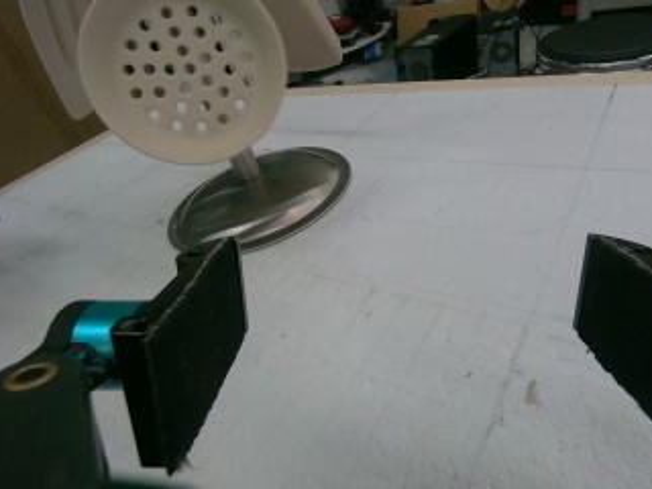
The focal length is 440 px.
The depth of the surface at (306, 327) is 22.6 cm.
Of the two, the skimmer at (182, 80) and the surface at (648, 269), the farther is the skimmer at (182, 80).
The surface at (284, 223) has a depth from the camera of 30.5 cm.
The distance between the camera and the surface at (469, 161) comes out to 30.3 cm.
